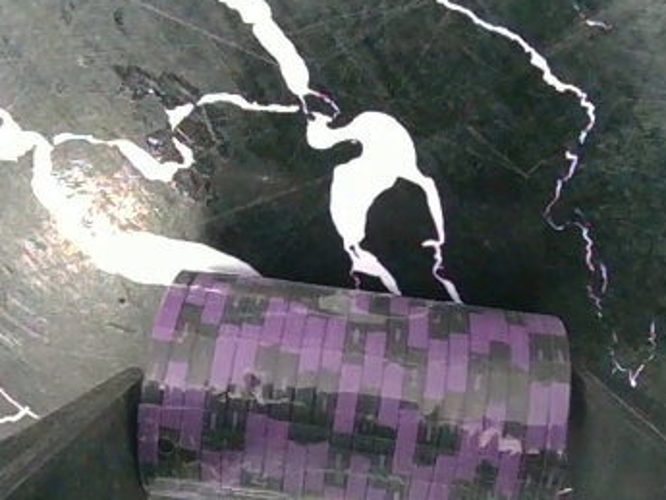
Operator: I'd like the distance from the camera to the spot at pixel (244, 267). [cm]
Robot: 15.9 cm or so.
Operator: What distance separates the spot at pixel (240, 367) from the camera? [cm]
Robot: 13.4 cm or so.
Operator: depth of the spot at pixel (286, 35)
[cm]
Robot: I'd say 13.4 cm.
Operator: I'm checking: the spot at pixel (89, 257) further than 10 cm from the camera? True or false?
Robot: true
